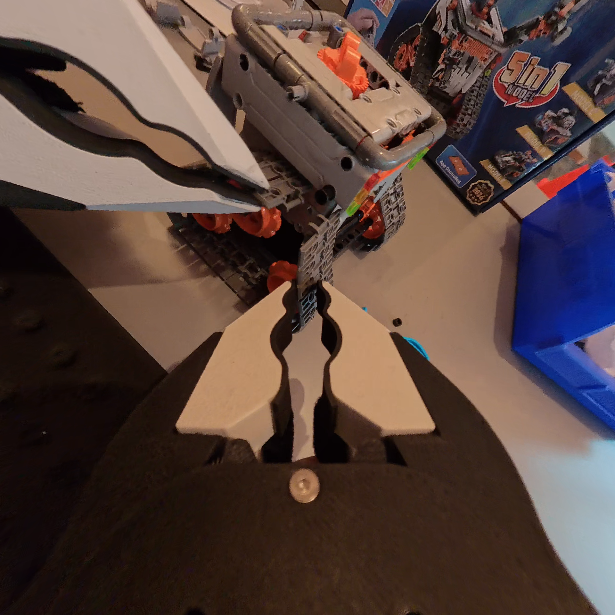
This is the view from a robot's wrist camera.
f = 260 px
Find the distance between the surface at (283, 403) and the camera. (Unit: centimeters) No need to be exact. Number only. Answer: 7
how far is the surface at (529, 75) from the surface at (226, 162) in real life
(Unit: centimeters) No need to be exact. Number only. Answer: 36
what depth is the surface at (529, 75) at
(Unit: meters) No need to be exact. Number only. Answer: 0.27
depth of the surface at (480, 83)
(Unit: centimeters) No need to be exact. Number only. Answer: 29
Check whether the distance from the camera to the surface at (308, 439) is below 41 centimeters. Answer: Yes
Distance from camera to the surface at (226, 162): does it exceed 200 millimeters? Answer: No
